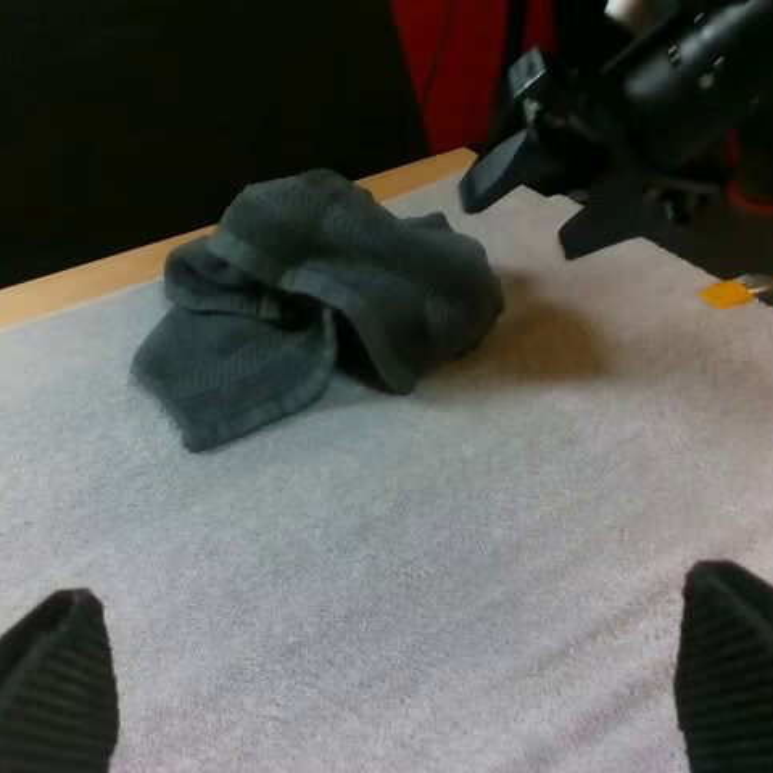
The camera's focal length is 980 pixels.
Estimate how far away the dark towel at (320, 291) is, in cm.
71.2
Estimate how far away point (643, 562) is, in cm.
56.6
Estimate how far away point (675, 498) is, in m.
0.609
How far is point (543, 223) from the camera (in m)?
0.886
